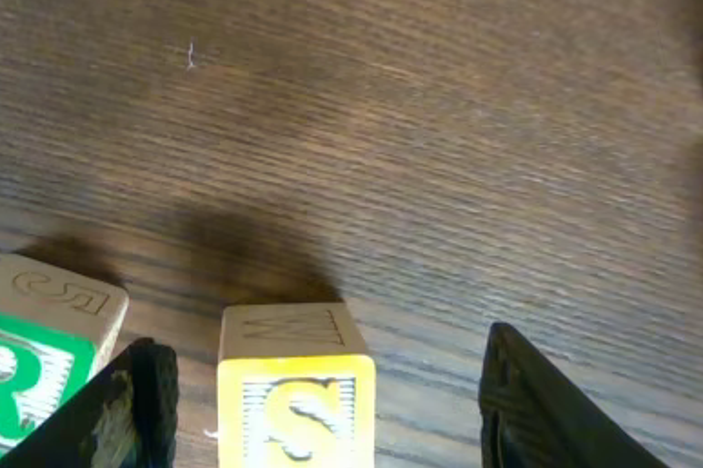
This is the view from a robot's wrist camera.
Question: Quick one: fingertip distance to the yellow cube at [297, 369]? No need to be exact.
Answer: 2 centimetres

